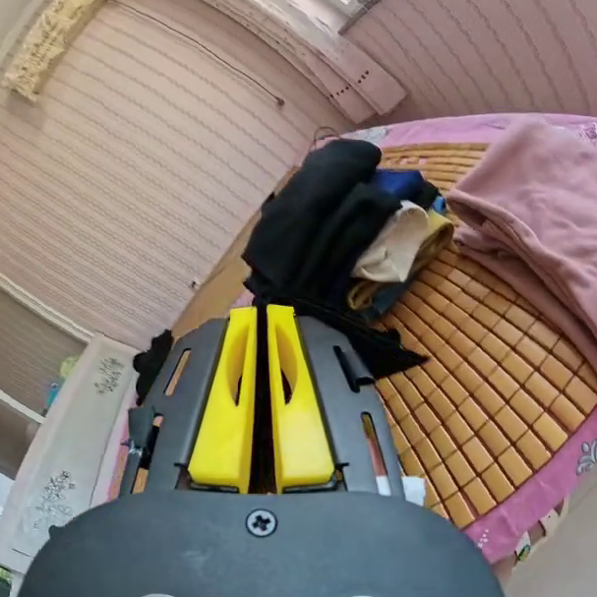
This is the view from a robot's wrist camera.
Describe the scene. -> A gripper with yellow finger pads is reaching over a bed covered with a tan tiled mat edged in pink fabric. A pile of dark and light clothes lies near the middle, with a pink garment or cloth to the right. The walls behind have striped wallpaper, and a curtain hangs at the top.
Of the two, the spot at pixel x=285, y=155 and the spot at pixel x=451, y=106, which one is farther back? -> The spot at pixel x=285, y=155
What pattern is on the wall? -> Thin stripes
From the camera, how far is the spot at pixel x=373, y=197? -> Approximately 0.38 meters
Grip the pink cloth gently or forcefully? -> Gently
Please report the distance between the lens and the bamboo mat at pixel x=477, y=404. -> Approximately 0.27 meters
